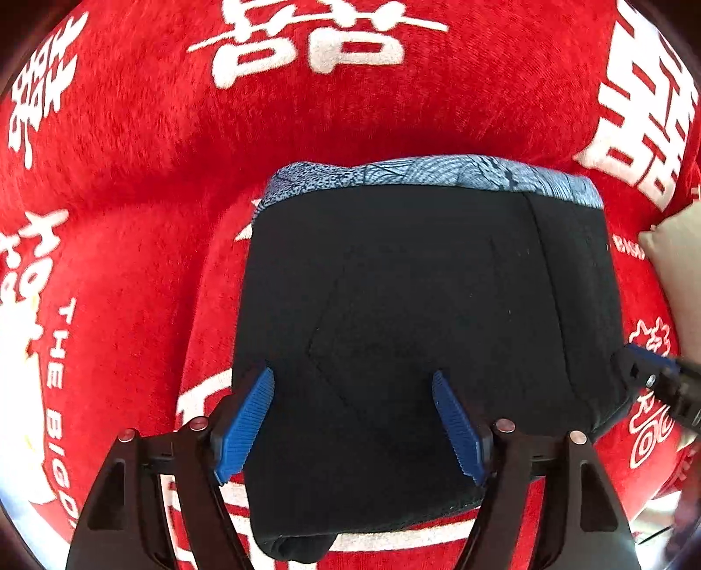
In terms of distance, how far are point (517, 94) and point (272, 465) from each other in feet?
0.980

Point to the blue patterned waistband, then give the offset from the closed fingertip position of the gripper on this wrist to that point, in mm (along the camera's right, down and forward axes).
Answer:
(438, 176), offset (51, -102, 9)

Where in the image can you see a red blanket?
(132,154)

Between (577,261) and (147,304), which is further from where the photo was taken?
(147,304)

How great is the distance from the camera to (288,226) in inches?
5.22

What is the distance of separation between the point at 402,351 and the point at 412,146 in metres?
0.183

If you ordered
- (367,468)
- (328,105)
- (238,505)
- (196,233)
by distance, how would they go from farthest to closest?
1. (196,233)
2. (328,105)
3. (238,505)
4. (367,468)

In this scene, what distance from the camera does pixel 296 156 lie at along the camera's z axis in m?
0.216

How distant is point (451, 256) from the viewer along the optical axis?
12.7cm

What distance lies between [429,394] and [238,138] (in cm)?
23.3

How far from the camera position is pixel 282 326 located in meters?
0.117

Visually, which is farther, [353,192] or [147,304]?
[147,304]

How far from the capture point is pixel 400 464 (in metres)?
0.098

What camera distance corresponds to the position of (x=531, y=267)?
0.417 feet

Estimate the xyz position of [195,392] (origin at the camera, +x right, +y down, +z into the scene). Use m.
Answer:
(-0.123, 0.079, 0.175)

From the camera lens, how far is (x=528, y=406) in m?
0.102

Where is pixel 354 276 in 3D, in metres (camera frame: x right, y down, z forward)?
(0.002, -0.007, 0.122)

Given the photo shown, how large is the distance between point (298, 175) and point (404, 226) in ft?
0.229

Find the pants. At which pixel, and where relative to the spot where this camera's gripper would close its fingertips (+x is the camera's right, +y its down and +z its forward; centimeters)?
(421, 333), offset (3.1, -1.6, -1.5)

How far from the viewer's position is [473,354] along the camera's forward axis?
11.3 cm
